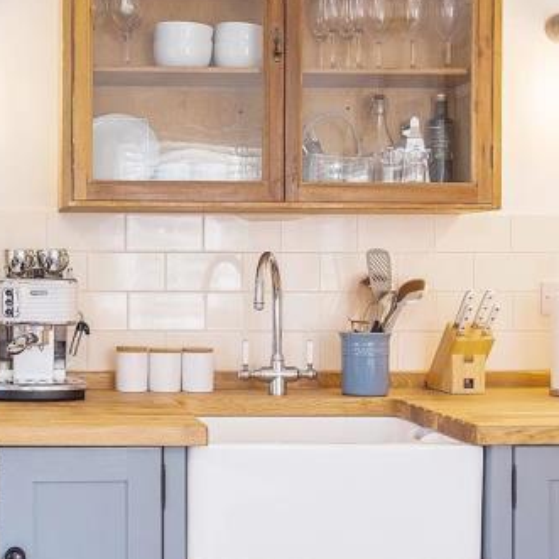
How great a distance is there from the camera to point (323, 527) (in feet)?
8.27

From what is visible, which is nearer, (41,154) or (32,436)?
(32,436)

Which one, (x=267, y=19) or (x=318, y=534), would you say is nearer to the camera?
(x=318, y=534)

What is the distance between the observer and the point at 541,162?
3.44 meters

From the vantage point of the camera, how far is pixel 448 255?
3.41 m

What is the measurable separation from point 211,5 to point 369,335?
2.67 ft

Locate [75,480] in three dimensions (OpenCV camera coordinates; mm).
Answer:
(-368, 362, 2489)

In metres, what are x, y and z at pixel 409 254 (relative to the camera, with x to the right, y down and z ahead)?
(0.32, -0.06, 3.40)

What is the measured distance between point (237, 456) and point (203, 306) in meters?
0.91

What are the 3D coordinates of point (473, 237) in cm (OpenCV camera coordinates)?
(48, -10, 341)

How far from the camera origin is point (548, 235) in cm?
342

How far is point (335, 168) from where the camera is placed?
3.12 m

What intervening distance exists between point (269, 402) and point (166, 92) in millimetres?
727

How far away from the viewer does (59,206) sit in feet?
10.5

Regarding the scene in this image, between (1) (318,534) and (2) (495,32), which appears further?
(2) (495,32)

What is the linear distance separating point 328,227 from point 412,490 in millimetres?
1024

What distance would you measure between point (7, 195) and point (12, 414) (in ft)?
2.67

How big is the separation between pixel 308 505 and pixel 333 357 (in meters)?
0.91

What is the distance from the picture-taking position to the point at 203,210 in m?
3.12

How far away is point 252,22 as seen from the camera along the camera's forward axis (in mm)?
3111

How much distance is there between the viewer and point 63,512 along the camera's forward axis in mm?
2484
